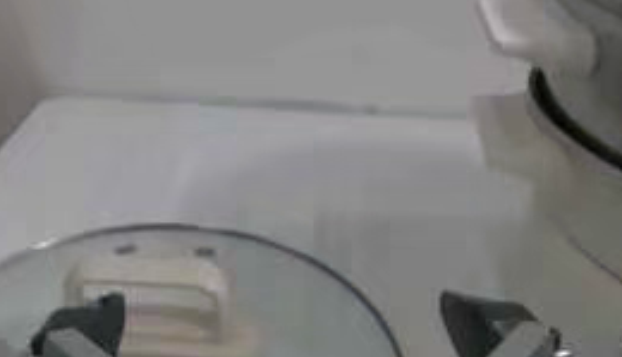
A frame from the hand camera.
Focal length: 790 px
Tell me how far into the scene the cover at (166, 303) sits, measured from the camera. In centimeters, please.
42.0 cm.
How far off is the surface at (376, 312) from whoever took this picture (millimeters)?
486 mm.
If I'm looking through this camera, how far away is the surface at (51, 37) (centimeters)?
73.7 cm.
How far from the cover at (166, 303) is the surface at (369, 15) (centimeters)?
39.2 cm.
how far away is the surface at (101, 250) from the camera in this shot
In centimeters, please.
53.1 cm.
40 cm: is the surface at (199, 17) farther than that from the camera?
Yes.
